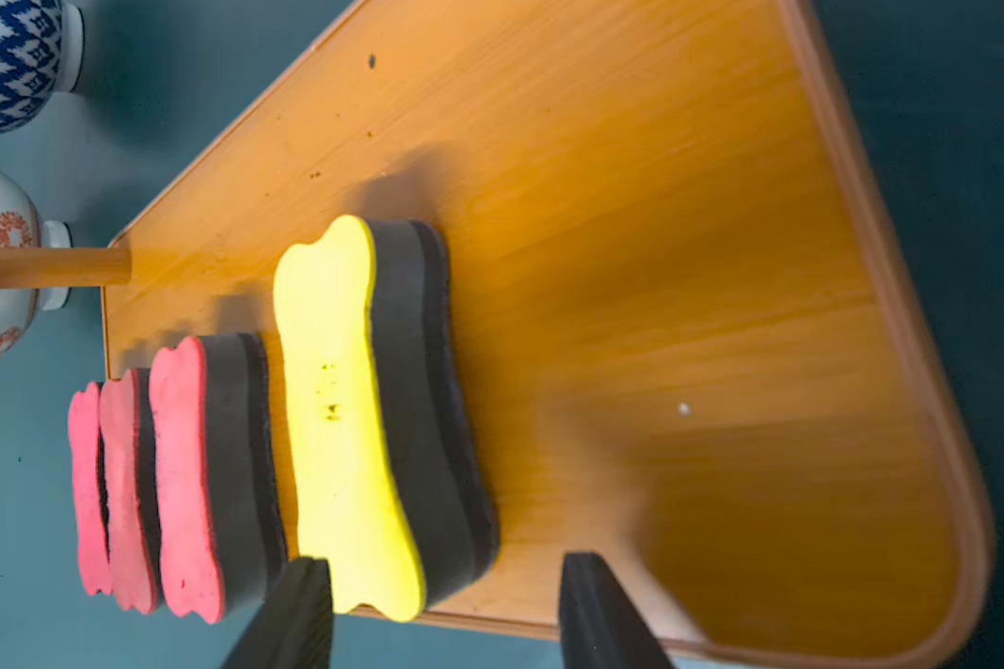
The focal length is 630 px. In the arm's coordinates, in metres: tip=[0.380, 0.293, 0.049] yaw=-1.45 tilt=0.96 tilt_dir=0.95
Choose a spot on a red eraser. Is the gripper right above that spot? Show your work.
Red eraser: at (85, 407)
Going straight down, the gripper lands at: (582, 553)
Gap right in the picture ≈ -0.191 m
Gap up in the picture ≈ 0.009 m
Picture right, in the arm's axes = (cos(yaw), sin(yaw)) = (cos(-1.45), sin(-1.45)) = (0.121, -0.993)
Picture up, in the arm's axes = (-sin(yaw), cos(yaw)) = (0.993, 0.121)
Move = gap right × picture right + gap up × picture up = -0.191 × (0.121, -0.993) + 0.009 × (0.993, 0.121) = (-0.014, 0.191) m
Goal = tip + move = (0.380, 0.293) + (-0.014, 0.191) = (0.366, 0.484) m
Distance to move = √((-0.014)² + 0.191²) = 0.192 m
Lined up (within 0.02 m)? 0.192 ≥ 0.02, so no
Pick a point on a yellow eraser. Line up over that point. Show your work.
Yellow eraser: at (355, 533)
Going straight down, the gripper lands at: (582, 553)
Gap right in the picture ≈ -0.029 m
Gap up in the picture ≈ 0.003 m
Picture right, in the arm's axes = (cos(yaw), sin(yaw)) = (cos(-1.45), sin(-1.45)) = (0.121, -0.993)
Picture up, in the arm's axes = (-sin(yaw), cos(yaw)) = (0.993, 0.121)
Move = gap right × picture right + gap up × picture up = -0.029 × (0.121, -0.993) + 0.003 × (0.993, 0.121) = (-0.001, 0.029) m
Goal = tip + move = (0.380, 0.293) + (-0.001, 0.029) = (0.379, 0.322) m
Distance to move = √((-0.001)² + 0.029²) = 0.029 m
Already lined up (within 0.02 m)? 0.029 ≥ 0.02, so no
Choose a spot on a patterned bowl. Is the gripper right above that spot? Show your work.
Patterned bowl: at (9, 31)
Going straight down, the gripper lands at: (582, 553)
Gap right in the picture ≈ -0.295 m
Gap up in the picture ≈ 0.175 m
Picture right, in the arm's axes = (cos(yaw), sin(yaw)) = (cos(-1.45), sin(-1.45)) = (0.121, -0.993)
Picture up, in the arm's axes = (-sin(yaw), cos(yaw)) = (0.993, 0.121)
Move = gap right × picture right + gap up × picture up = -0.295 × (0.121, -0.993) + 0.175 × (0.993, 0.121) = (0.138, 0.314) m
Goal = tip + move = (0.380, 0.293) + (0.138, 0.314) = (0.518, 0.607) m
Distance to move = √(0.138² + 0.314²) = 0.343 m
Lined up (within 0.02 m)? 0.343 ≥ 0.02, so no
